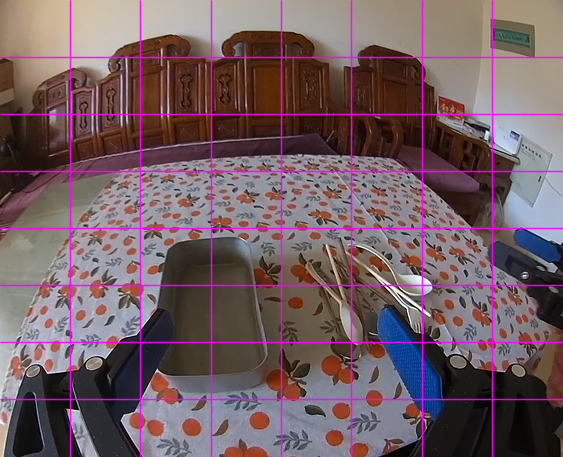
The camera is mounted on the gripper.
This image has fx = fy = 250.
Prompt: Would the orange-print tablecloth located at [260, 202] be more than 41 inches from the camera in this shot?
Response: Nope

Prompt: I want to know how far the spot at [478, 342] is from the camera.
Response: Roughly 10.7 inches

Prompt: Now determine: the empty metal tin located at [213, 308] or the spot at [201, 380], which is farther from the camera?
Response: The empty metal tin located at [213, 308]

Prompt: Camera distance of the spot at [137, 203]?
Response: Roughly 21.6 inches

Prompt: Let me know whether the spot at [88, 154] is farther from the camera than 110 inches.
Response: Nope

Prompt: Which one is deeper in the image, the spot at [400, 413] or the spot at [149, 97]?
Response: The spot at [149, 97]

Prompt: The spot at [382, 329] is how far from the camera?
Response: Roughly 4.2 inches

